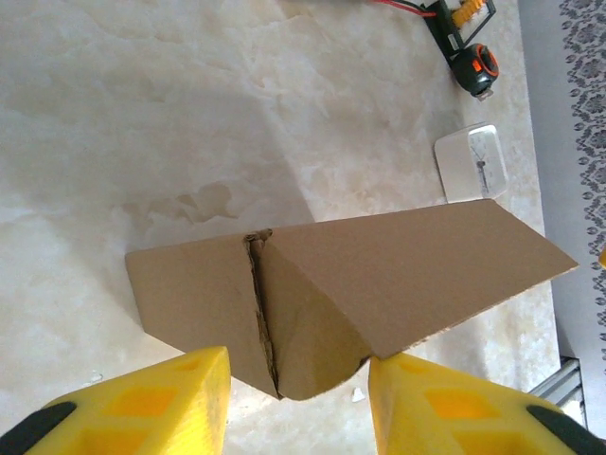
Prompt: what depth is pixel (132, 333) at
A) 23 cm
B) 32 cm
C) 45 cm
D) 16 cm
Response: A

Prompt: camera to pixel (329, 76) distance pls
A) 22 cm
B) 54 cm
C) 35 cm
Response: C

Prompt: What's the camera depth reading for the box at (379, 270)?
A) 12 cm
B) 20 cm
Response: A

